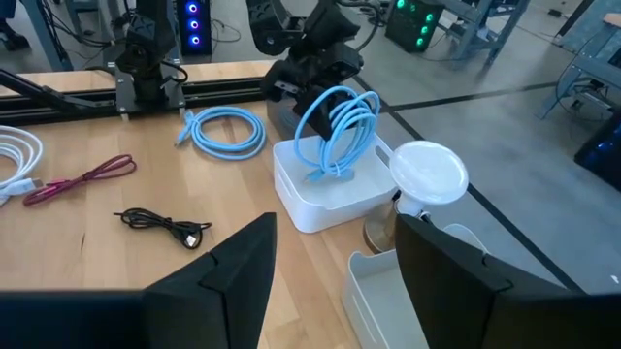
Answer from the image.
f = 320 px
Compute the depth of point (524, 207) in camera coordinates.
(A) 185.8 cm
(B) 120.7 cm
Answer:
(A) 185.8 cm
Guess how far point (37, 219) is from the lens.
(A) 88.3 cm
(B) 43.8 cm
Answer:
(B) 43.8 cm
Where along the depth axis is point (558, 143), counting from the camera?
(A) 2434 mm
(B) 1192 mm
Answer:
(A) 2434 mm
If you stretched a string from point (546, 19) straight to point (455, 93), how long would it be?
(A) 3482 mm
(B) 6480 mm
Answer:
(A) 3482 mm
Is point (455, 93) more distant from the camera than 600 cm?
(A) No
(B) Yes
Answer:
(A) No
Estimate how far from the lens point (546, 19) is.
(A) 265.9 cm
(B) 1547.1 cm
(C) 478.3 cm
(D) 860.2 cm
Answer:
(C) 478.3 cm
